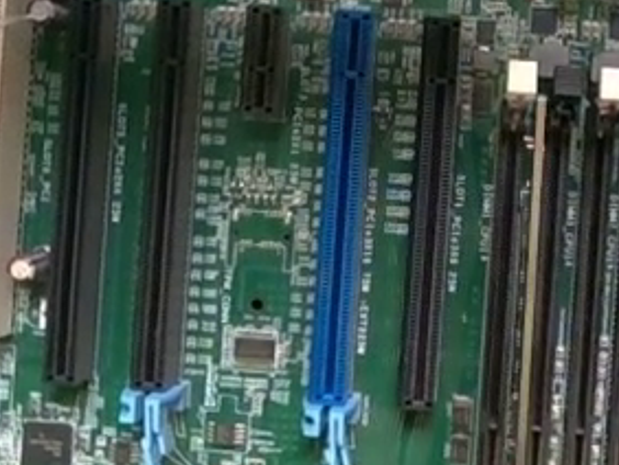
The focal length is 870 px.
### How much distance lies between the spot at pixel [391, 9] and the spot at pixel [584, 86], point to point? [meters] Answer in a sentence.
Going straight from the spot at pixel [391, 9] to the spot at pixel [584, 86] covers 0.050m.

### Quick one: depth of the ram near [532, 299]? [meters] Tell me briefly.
From the lens, the ram near [532, 299] is about 0.201m away.

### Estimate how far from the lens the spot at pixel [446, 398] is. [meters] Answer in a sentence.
The camera is separated from the spot at pixel [446, 398] by 0.207m.

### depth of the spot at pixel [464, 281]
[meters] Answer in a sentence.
The image puts the spot at pixel [464, 281] at a depth of 0.205m.

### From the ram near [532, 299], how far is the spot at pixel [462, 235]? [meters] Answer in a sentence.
The straight-line distance between the ram near [532, 299] and the spot at pixel [462, 235] is 0.022m.

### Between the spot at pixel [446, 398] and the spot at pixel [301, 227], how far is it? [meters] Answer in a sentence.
Taking depth into account, the spot at pixel [301, 227] and the spot at pixel [446, 398] are 0.054m apart.

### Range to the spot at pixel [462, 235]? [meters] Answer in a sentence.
Looking through the camera, the spot at pixel [462, 235] is about 0.205m away.

